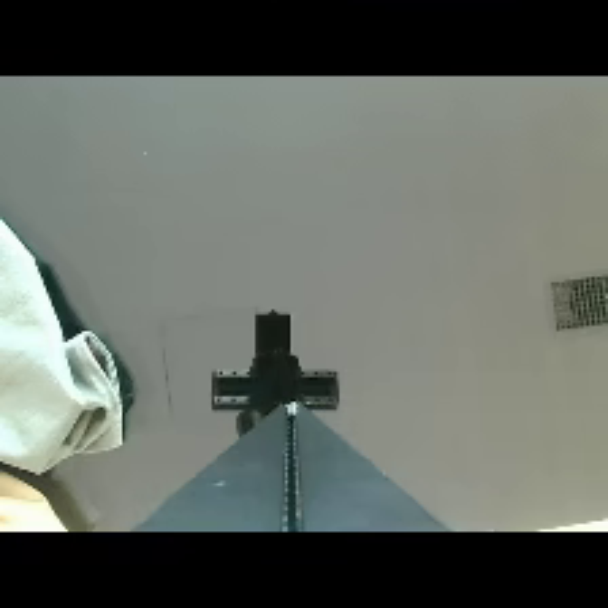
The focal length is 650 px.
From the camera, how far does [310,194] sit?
403mm

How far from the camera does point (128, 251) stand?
1.325 feet

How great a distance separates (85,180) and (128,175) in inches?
1.08

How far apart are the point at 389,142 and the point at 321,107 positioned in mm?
48

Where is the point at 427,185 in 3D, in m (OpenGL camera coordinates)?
(0.089, 0.080, -0.402)

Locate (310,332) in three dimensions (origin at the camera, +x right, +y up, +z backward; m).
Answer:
(0.017, -0.011, -0.402)

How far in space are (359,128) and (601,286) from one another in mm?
176

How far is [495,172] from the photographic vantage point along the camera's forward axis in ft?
1.320

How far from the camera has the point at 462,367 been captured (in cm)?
40.0

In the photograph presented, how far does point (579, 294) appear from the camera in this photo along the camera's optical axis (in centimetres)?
39.8

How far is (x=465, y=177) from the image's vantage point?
15.85 inches

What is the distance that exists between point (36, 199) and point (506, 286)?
0.295 meters

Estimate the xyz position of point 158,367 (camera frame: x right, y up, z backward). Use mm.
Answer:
(-77, -33, -402)

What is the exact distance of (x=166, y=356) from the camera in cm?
40.1

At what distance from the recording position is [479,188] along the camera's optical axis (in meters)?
0.402

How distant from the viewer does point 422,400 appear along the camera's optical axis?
0.400 meters

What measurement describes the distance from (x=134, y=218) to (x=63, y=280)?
5.8cm

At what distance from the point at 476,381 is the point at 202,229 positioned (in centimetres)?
19.3
